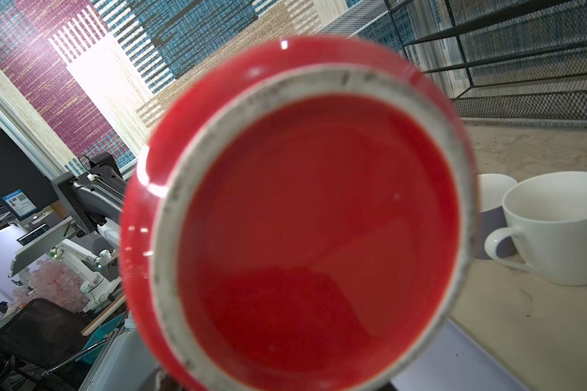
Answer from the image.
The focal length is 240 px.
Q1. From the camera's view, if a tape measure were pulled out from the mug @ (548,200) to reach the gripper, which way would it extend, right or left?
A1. Left.

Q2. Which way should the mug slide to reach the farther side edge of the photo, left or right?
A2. Left.

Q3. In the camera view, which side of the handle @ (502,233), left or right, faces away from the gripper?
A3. Right.

